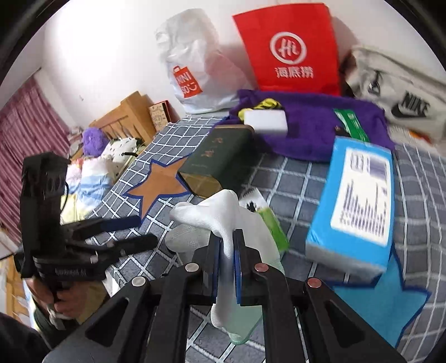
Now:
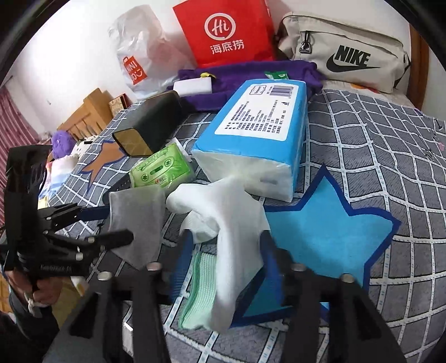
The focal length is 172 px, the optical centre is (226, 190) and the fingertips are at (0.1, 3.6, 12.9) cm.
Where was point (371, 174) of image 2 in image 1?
[423, 255]
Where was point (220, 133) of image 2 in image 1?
[337, 228]
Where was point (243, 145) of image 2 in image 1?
[356, 248]
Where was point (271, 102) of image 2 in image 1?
[373, 188]
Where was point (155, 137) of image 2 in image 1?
[230, 179]
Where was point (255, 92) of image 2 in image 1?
[355, 166]
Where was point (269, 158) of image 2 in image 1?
[374, 262]
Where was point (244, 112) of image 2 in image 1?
[353, 199]
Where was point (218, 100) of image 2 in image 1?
[301, 150]
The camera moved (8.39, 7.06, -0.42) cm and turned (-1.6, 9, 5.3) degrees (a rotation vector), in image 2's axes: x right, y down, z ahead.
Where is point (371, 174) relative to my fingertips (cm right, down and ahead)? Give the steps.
In image 1: (423, 255)
Lens distortion: too large to triangulate
Depth ~ 13.1 cm
Right of the camera ~ 15.0 cm
Down from the camera ~ -1.6 cm
From the fingertips = (right, down, depth) - fingertips = (15.0, -1.6, 13.1) - (0.1, 3.6, 12.9) = (14.9, -5.2, 0.2) cm
Between the fingers? no
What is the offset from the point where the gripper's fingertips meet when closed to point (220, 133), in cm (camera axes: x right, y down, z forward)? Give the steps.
In image 1: (337, 228)
Lens distortion: too large to triangulate
Depth ~ 14.6 cm
Right of the camera = (x - centre x) * depth / focal length = (220 - 226) * 14.6 / 172 = -0.5 cm
Down from the camera = (y - centre y) * depth / focal length = (133 - 190) * 14.6 / 172 = -4.8 cm
From the fingertips = (right, down, depth) - fingertips = (-0.5, -4.8, 14.6) - (0.1, 3.6, 12.9) = (-0.6, -8.4, 1.7) cm
Between the fingers? no
